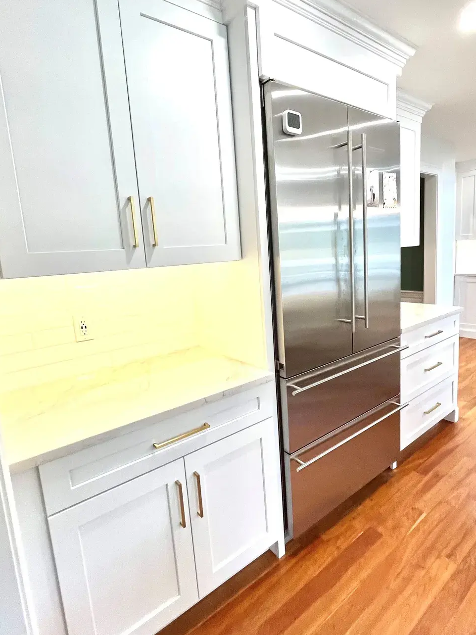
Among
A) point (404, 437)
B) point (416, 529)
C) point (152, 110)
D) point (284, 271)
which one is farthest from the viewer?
point (404, 437)

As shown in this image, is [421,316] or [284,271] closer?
[284,271]

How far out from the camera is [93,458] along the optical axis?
3.64 feet

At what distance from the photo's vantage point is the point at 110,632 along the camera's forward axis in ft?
3.96

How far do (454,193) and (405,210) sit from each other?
1800 millimetres

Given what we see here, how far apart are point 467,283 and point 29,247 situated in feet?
17.9

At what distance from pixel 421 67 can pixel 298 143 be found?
1.36 metres

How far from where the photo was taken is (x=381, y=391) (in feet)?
6.47

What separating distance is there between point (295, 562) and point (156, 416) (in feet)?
3.60

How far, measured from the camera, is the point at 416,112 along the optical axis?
2525mm

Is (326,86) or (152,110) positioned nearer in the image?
(152,110)

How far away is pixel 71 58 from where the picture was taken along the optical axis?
1093mm

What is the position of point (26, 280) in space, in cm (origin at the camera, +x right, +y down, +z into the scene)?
(-83, -15, 145)

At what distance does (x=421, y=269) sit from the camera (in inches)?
188

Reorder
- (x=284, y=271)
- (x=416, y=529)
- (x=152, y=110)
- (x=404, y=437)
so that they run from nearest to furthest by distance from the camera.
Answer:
(x=152, y=110) < (x=284, y=271) < (x=416, y=529) < (x=404, y=437)

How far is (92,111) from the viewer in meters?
1.14

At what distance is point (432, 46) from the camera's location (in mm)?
1841

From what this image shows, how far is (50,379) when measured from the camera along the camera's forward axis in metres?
1.53

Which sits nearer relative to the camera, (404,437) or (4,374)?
(4,374)

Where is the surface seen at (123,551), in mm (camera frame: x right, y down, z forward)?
(-364, 756, 1195)

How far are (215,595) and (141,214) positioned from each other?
161 cm

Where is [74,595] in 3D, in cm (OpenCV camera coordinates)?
(-49, 83, 112)

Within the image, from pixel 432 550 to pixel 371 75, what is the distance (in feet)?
7.78
